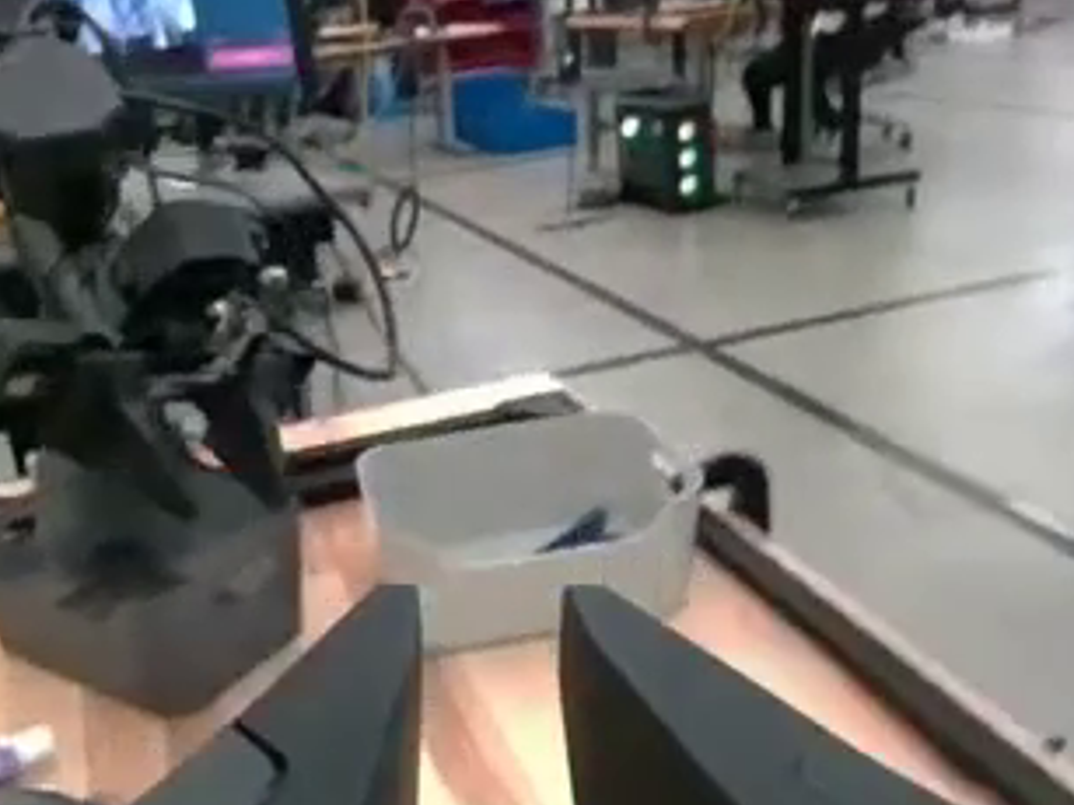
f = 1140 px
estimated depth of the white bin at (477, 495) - 78.0 cm
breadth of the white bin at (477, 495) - 18.7 cm
